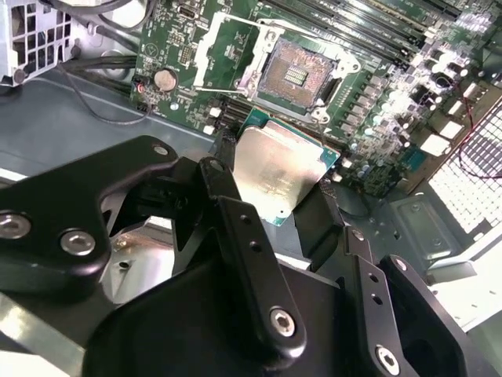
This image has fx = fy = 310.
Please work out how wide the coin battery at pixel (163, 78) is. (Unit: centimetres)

2.2 cm

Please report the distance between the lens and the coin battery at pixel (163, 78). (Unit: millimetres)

292 mm

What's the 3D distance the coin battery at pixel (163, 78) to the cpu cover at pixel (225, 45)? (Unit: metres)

0.066 m

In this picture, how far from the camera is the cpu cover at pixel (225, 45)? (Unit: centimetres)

27.9 cm

